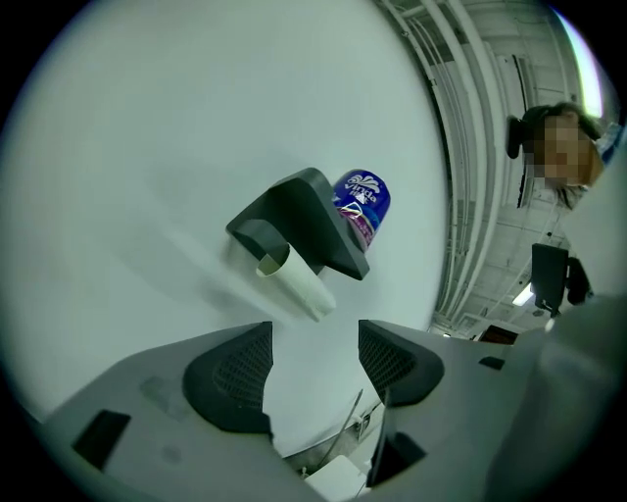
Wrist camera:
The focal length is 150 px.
The depth offset of point 305,385 relative to point 353,247 is 15.2 centimetres.
Along the optical axis, point 288,365 lies beyond point 273,215 by 7.6 centimetres.
From the viewpoint of this photo, point 425,229 is 68.7 centimetres away.
Looking through the camera, point 344,149 is about 25.3 centimetres away.
The Euclidean distance from point 282,141 to point 273,215 measures 11.0 centimetres.
